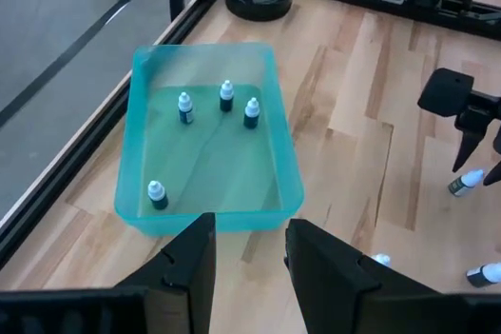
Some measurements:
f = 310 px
Would the bottle at x=459, y=186 be on the right or left hand side of a person looking over the camera's shoulder?
right
Should the operator aim the camera further right or left to push the bottle at x=459, y=186 out of the frame sooner?
left
